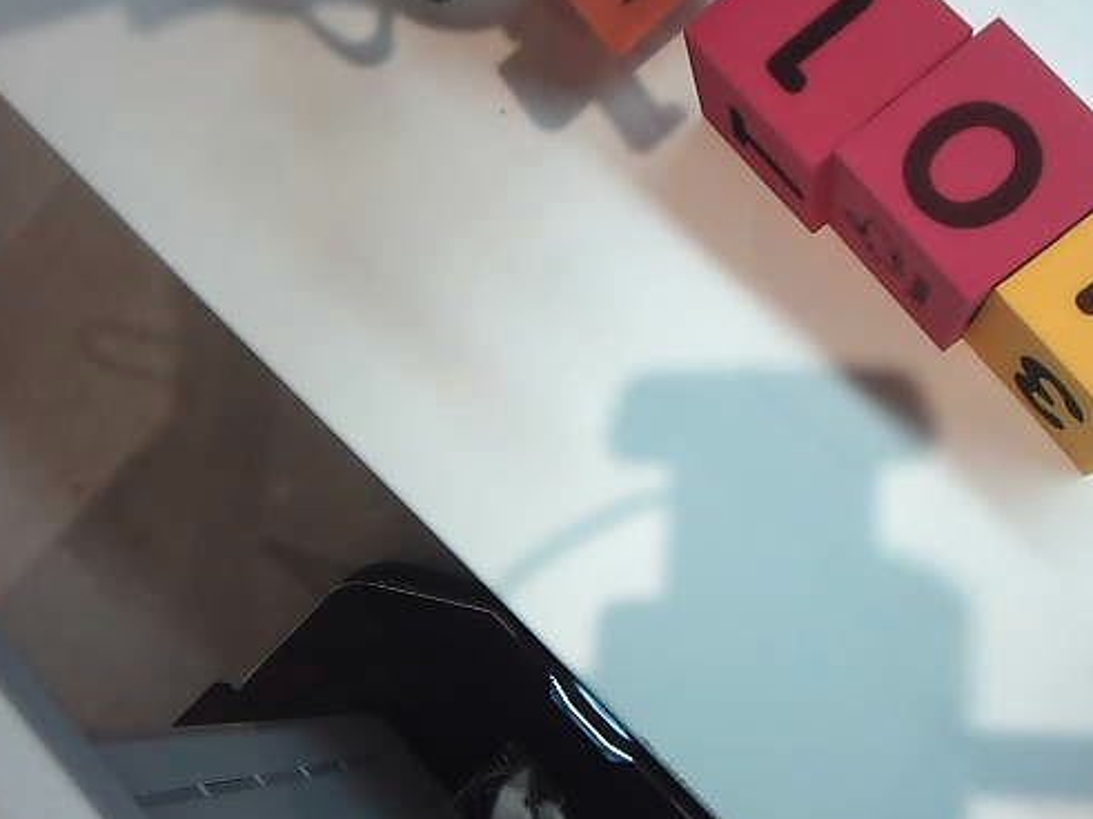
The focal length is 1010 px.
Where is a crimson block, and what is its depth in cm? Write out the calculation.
Pixel: (987, 156)
Edge pixels: (870, 267), (1067, 87)
Apparent span = sqrt((1067 - 870)**2 + (267 - 87)**2) = 267 px
Actual span ~ 6.4 cm
Distance = focal length * actual span / apparent span = 1010 * 6.4 / 267 = 24.2 cm
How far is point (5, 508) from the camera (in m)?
1.166
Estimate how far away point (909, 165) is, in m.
0.239
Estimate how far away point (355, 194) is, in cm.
32.2
